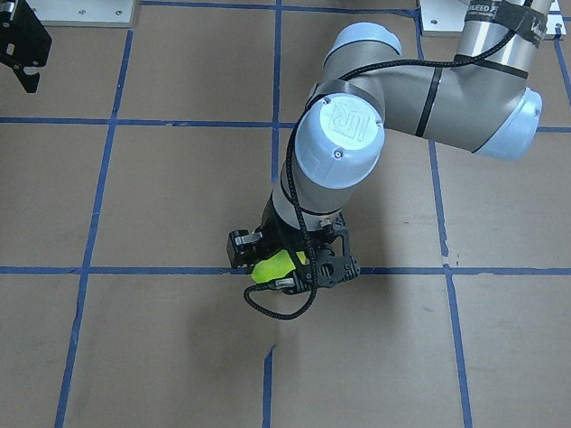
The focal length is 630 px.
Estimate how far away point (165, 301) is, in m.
0.83
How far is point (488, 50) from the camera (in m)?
0.60
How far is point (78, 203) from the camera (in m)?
0.89
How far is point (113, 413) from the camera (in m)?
0.75
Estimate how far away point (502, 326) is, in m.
0.83
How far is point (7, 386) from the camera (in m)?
0.77
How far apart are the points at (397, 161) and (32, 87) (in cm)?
53.8
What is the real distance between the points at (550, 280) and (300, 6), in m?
0.61
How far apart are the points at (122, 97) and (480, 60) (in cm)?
60.4
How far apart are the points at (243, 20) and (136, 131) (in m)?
0.28
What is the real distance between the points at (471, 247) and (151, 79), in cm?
56.1
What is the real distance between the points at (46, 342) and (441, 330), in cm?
50.6
